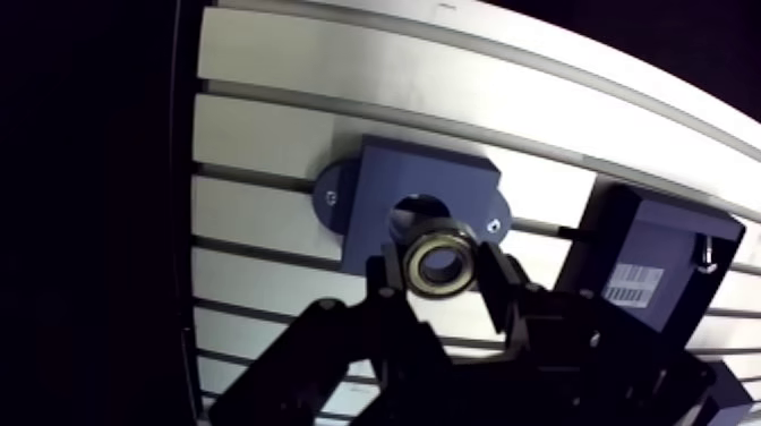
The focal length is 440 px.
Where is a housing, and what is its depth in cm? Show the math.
Pixel: (374, 181)
Opposite edges: (316, 216), (500, 172)
Size in the image = √((500 − 316)² + (216 − 172)²) = 189 px
Real size ≈ 10.5 cm
Distance from the camera = focal length × real size ÷ size in the image = 440 × 10.5 ÷ 189 = 24.4 cm
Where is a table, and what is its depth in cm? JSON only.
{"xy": [296, 69], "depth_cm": 22.3}
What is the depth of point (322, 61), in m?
0.222
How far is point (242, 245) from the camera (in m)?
0.276
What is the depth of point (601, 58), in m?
0.218
